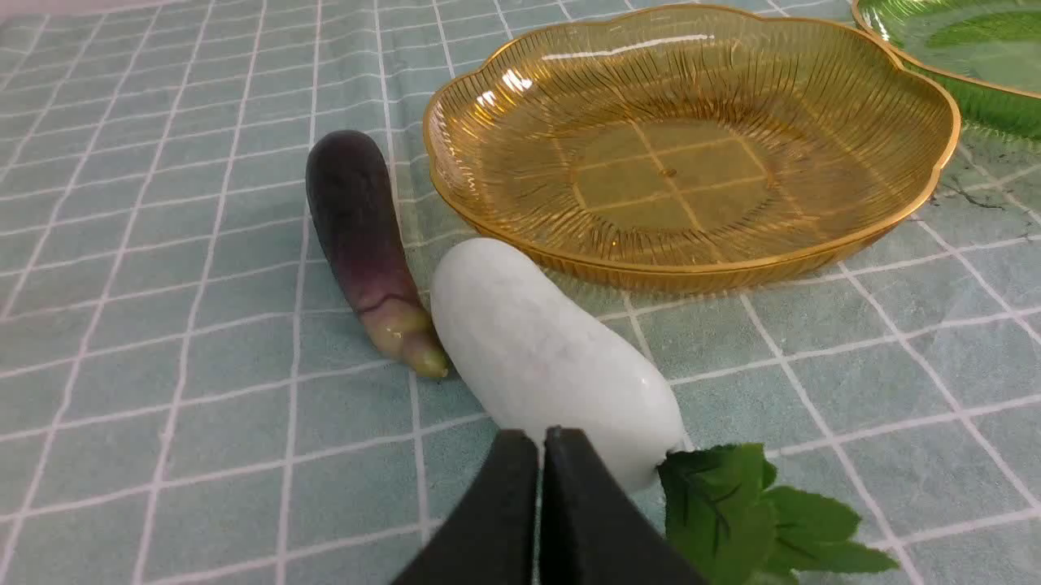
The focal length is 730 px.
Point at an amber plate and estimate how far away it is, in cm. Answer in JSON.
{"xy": [731, 271], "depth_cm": 27.6}
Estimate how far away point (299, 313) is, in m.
0.330
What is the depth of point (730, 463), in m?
0.203
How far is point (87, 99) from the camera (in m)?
0.522
